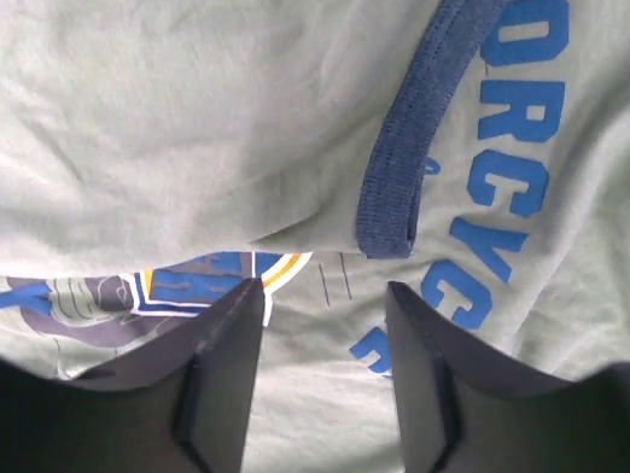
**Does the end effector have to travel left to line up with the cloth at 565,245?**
No

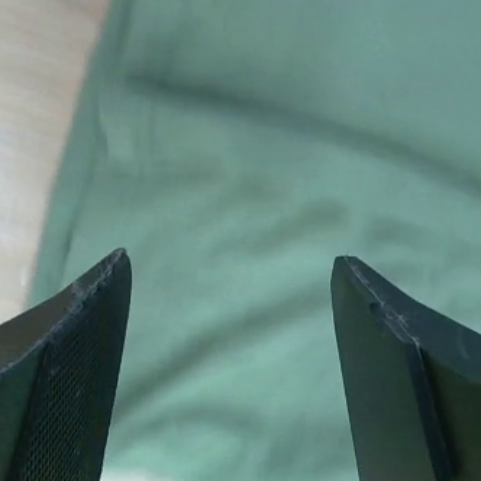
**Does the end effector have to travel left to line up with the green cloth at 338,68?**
No

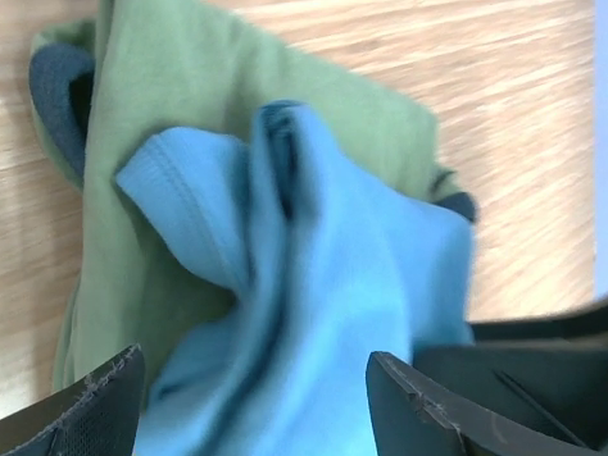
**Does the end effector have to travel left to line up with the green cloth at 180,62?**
Yes

